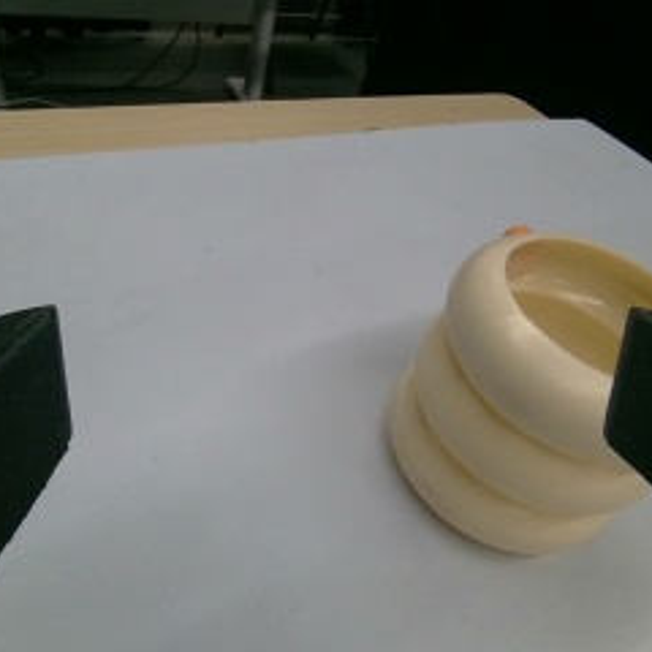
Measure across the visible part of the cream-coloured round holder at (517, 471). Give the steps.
Real size ≈ 12.6 cm
Edges: (488, 541), (588, 242)
Size in the image = √((588 − 488)² + (541 − 242)²) = 315 px
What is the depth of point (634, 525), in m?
0.266
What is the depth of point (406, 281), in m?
0.358
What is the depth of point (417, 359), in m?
0.247
